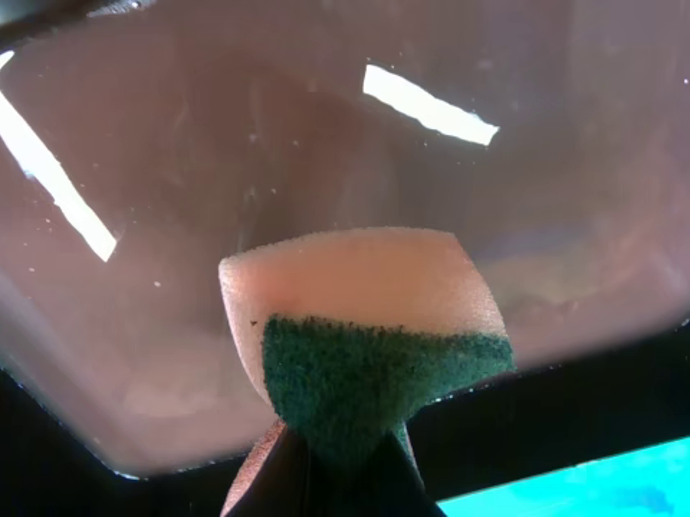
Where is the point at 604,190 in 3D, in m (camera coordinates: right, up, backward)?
(0.083, 0.022, -0.151)

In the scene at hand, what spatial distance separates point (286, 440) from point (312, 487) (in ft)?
0.035

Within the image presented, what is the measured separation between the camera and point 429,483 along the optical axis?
0.177 meters

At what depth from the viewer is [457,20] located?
0.119 meters

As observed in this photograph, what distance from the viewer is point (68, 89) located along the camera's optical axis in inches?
4.56

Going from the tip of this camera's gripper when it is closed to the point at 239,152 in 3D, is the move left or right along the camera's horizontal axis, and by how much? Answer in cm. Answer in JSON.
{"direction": "left", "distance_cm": 2.7}

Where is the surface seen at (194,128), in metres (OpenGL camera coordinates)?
(-0.041, 0.035, -0.125)

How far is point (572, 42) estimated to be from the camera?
12.5cm

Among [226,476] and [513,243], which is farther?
[226,476]

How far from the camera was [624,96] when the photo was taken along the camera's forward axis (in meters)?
0.135

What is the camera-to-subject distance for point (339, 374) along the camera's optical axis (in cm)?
7.8

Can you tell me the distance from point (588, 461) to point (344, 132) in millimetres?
144

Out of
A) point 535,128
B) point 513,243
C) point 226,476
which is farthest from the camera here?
point 226,476

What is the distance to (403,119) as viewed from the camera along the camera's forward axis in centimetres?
13.1

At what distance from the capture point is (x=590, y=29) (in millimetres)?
123

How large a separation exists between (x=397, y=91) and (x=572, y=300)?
0.349ft

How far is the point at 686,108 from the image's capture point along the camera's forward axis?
0.139 m

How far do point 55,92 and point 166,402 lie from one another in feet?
0.394

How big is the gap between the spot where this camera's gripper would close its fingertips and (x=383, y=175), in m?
0.075

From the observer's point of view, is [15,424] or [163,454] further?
[163,454]

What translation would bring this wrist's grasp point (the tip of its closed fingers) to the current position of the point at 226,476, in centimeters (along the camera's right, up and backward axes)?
(-4.8, -6.0, -10.4)

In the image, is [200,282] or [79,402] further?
[79,402]

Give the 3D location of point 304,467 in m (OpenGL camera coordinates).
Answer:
(-0.006, -0.030, -0.066)

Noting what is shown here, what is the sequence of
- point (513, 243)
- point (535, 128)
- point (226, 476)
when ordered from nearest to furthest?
point (535, 128)
point (513, 243)
point (226, 476)

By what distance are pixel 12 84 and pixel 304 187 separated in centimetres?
7.8

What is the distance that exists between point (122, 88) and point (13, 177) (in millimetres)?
42

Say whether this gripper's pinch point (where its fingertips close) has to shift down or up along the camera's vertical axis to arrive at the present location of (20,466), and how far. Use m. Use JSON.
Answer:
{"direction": "down", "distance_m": 0.040}
